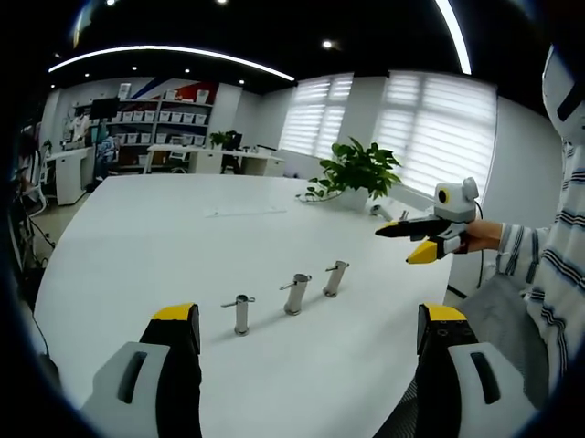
Question: Which one is more in the foreground, the point at (x=276, y=107) or the point at (x=230, y=182)?
Answer: The point at (x=230, y=182)

Question: Where along the depth axis is the point at (x=169, y=133), counting from the camera? A rough figure will do. Say it as you would aloud.
Answer: Three hundred fifty-one centimetres

Question: At what distance from the camera does the point at (x=205, y=213) appear? A rough figure will do. Say it as you would aloud.
Answer: Fifty-one centimetres

Question: The point at (x=161, y=191) is it farther from camera than the point at (x=358, y=84)?
Answer: Nope

Question: What's the distance from my viewpoint to the point at (x=239, y=112)? A rough figure will do. Say it as you would aloud.
Answer: Four hundred fifty-eight centimetres

Question: Give the 3D distance separating the point at (x=161, y=191) and the point at (x=358, y=84). A rough figure will do. Say it as you would aloud.
Answer: Three hundred thirty-five centimetres

